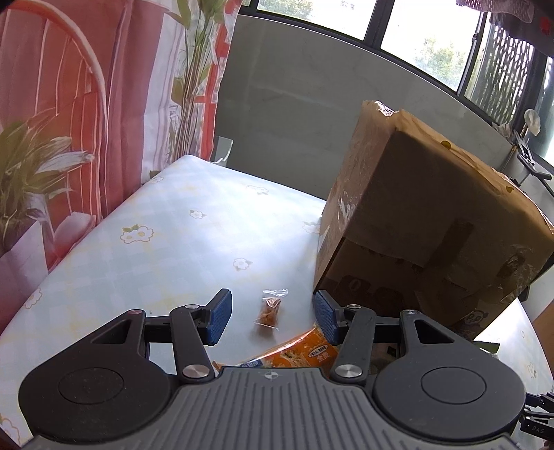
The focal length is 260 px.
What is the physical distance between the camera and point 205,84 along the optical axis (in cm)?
57.9

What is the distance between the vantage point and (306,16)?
110.8cm

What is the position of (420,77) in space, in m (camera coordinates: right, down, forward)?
(0.892, -0.943, 1.154)

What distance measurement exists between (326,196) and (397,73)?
935 mm

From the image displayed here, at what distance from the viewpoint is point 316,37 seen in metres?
1.082

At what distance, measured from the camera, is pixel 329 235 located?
325 millimetres

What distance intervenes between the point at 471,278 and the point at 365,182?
17.8 centimetres

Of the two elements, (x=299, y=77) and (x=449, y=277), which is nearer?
(x=449, y=277)

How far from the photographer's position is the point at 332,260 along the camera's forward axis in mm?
276

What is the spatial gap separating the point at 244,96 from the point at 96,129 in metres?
1.216

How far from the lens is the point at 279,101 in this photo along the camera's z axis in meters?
1.322

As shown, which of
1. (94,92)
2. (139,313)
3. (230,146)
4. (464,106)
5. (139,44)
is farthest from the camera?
(464,106)

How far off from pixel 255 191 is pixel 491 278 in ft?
1.381

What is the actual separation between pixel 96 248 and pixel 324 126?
4.617 ft

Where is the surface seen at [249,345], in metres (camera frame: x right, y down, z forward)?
(-0.022, 0.110, 0.240)

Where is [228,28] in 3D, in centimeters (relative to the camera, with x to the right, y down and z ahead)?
(-11.9, -57.0, 54.5)

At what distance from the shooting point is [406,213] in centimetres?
22.1

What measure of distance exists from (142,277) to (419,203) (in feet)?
0.984

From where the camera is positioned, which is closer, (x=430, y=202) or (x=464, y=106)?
(x=430, y=202)

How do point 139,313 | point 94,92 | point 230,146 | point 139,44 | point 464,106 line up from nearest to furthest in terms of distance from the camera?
point 139,313, point 94,92, point 139,44, point 230,146, point 464,106

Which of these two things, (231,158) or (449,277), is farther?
(231,158)

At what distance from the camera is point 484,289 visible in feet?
0.780

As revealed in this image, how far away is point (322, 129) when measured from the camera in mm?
1418
